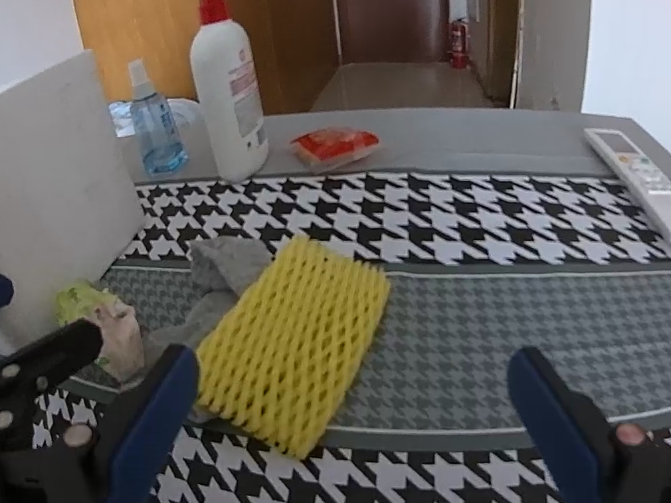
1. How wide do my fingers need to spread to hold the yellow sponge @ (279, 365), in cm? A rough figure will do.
7 cm
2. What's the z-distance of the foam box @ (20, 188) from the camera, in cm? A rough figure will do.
19 cm
